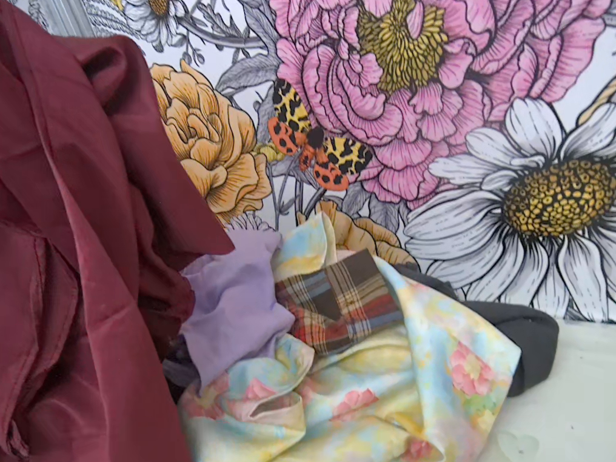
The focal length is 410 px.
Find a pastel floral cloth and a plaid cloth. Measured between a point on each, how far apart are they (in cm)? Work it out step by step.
Pastel floral cloth: at (383, 411), depth ≈ 35.9 cm
Plaid cloth: at (339, 301), depth ≈ 42.9 cm
Offset in the image plane ≈ 9.4 cm
Depth offset = 42.9 − 35.9 = 7.0 cm
Straight-line distance = √(offset in the image plane² + depth offset²) = √(9.4² + 7.0²) = 11.7 cm
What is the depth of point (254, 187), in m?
0.64
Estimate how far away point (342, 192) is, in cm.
56.2
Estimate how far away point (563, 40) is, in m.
0.36
